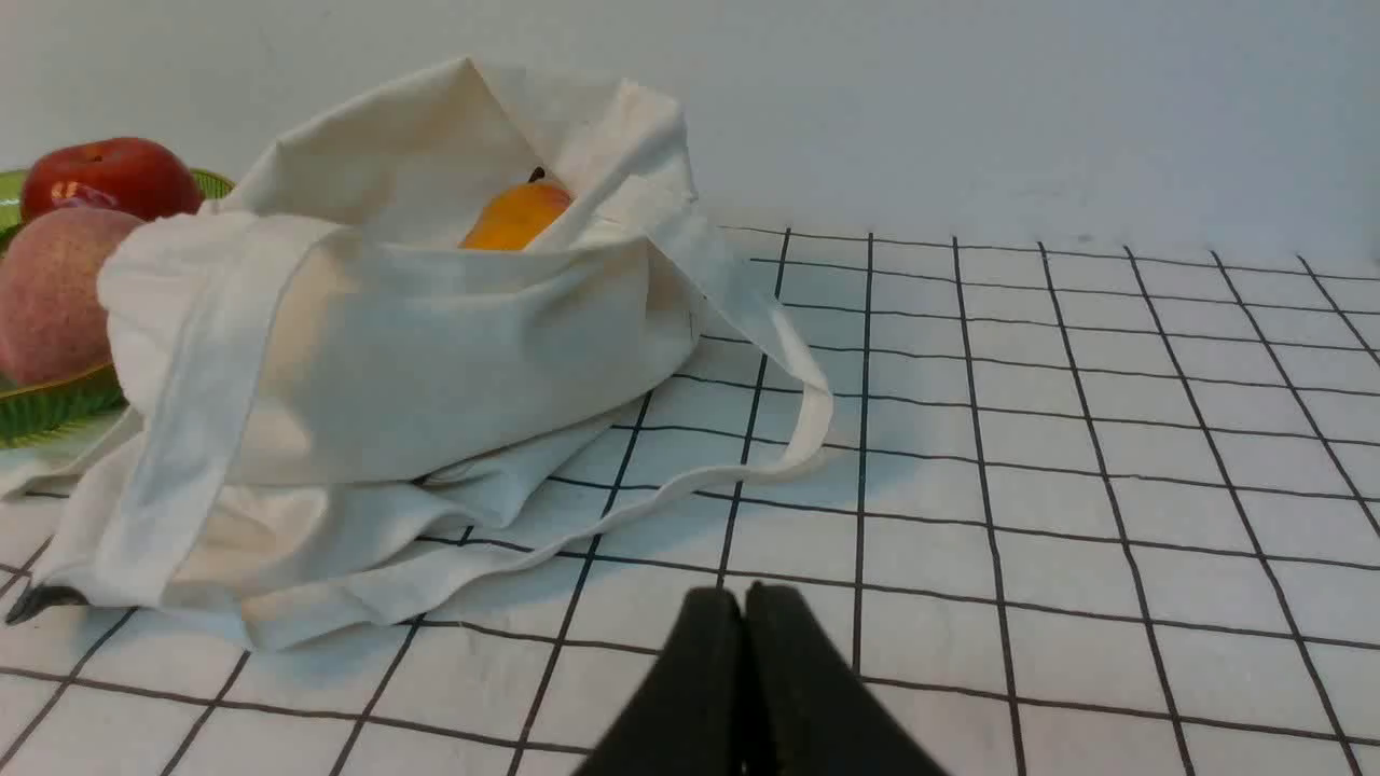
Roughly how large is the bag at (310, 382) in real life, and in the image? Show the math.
Actual size ≈ 26.0 cm
Opposite edges: (65, 473), (717, 233)
Apparent size = √((717 − 65)² + (473 − 233)²) = 695 px
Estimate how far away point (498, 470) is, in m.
0.368
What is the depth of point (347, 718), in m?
0.293
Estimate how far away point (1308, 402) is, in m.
0.464
